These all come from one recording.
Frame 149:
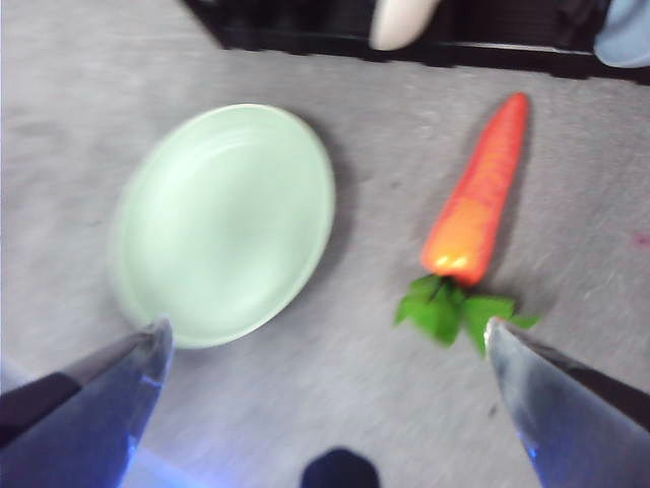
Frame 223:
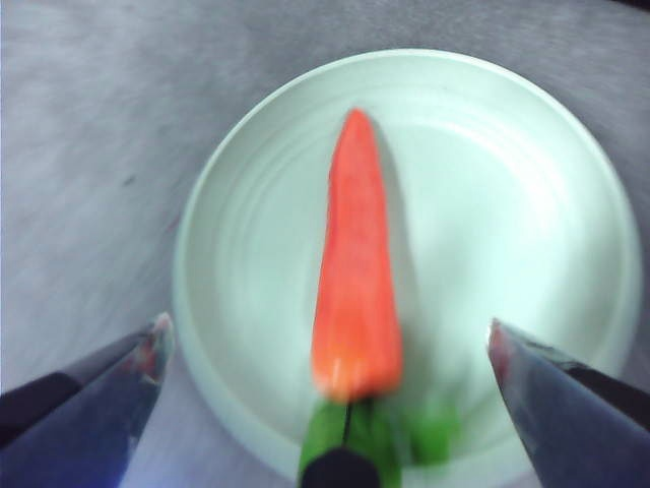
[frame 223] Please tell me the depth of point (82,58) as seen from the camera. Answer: 30.0 cm
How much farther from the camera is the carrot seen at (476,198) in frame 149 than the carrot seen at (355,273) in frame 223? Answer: 9.7 cm
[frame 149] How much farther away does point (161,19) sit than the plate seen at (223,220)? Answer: 10.9 cm
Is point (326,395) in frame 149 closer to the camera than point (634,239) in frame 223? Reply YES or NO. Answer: NO
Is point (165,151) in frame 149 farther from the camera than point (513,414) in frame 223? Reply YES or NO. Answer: YES
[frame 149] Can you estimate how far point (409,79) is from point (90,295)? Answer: 33.7 cm
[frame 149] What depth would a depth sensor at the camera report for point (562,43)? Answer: 30.4 cm
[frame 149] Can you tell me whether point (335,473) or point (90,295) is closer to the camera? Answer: point (335,473)
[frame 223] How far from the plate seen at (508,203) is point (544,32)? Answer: 9.2 cm
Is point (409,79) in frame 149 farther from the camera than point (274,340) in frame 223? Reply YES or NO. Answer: YES
